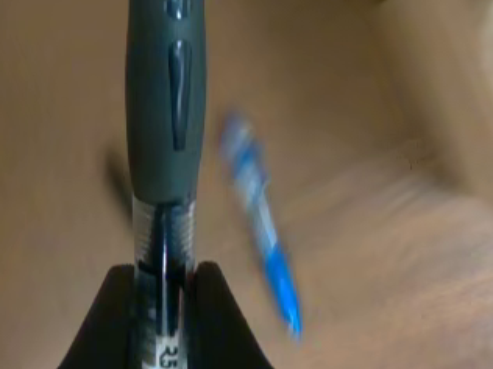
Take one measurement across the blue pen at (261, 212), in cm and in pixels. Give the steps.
True size ≈ 13.7 cm
Endpoints: (228, 118), (300, 319)
Size in pixels = √((300 − 228)² + (319 − 118)²) = 214 px
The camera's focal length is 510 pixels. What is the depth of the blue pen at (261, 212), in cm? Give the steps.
Distance = focal length × true size ÷ size in pixels = 510 × 13.7 ÷ 214 = 32.6 cm
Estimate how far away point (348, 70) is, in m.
0.308
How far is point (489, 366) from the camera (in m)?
0.307
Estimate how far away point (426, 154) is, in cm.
30.4
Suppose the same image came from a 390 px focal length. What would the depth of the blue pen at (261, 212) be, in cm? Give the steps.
Distance = focal length × true size ÷ size in pixels = 390 × 13.7 ÷ 214 = 25.0 cm
